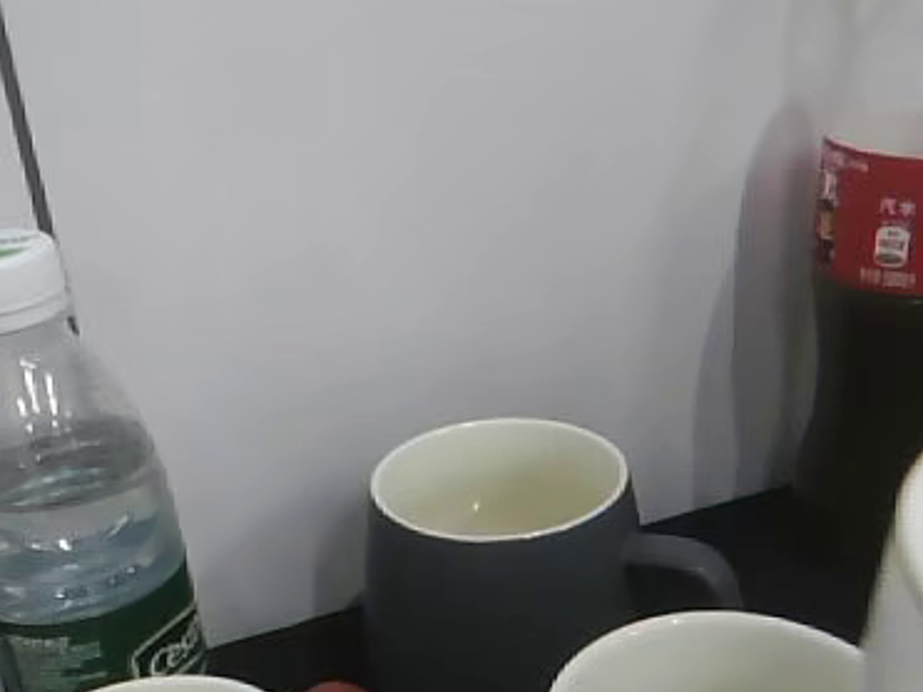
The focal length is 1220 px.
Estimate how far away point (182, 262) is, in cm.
37.6
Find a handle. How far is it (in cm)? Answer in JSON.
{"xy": [660, 553], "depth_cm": 35.1}
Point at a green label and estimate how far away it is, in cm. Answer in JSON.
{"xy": [150, 635], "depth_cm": 33.0}
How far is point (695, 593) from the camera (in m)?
0.345
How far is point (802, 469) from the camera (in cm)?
46.4
